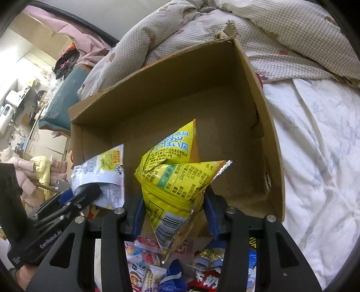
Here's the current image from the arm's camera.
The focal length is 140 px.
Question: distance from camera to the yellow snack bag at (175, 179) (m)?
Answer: 0.085 m

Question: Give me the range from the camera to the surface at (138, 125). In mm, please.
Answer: 255 mm

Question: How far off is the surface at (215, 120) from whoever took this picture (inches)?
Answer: 7.9 in

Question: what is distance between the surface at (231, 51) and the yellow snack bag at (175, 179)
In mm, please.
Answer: 139 mm

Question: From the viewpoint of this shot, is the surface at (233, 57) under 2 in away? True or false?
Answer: False

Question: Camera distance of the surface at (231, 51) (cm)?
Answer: 11.0 cm

